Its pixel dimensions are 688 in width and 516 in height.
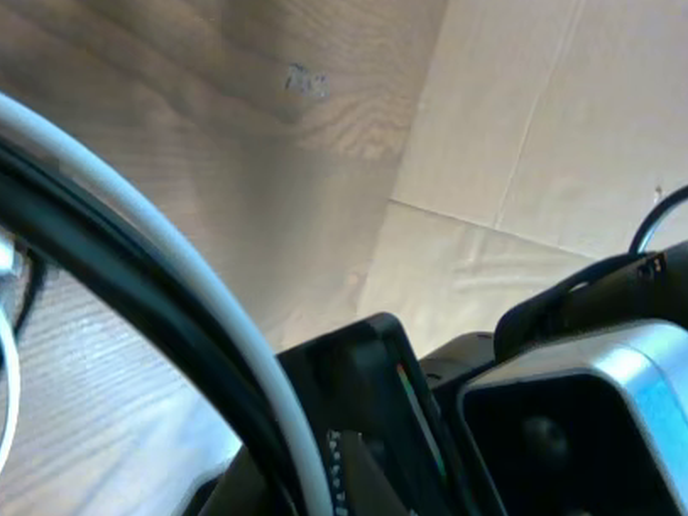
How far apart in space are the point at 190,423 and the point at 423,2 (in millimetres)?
557

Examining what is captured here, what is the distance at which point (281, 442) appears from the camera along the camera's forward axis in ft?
0.244

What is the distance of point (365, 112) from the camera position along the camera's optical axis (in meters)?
0.589

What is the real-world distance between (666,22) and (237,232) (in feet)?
2.404

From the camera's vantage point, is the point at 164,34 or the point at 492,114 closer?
the point at 164,34

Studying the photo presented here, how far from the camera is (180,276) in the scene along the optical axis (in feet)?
0.233

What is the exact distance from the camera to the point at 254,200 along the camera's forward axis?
375 mm

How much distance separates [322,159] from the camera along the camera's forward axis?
0.491 metres

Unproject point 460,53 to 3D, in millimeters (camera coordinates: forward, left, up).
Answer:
(849, -175, 310)

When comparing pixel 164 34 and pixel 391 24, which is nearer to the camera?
pixel 164 34

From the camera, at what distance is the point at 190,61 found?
0.824 ft

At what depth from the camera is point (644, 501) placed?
0.091 metres

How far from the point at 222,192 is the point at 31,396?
15.7cm

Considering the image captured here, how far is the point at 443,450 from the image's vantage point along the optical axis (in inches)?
5.14

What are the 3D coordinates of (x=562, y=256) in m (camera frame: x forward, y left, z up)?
(0.872, -0.335, 0.002)

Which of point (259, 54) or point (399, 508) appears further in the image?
point (259, 54)

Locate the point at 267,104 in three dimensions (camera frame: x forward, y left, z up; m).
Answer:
(0.348, 0.049, 0.098)

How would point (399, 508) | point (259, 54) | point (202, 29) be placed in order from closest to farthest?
point (399, 508), point (202, 29), point (259, 54)

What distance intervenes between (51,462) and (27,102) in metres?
0.165

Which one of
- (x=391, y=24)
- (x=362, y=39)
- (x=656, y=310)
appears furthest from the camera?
(x=391, y=24)

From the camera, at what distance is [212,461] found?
46.1 centimetres

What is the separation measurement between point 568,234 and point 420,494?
816mm

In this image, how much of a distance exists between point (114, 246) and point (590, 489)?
0.297 ft
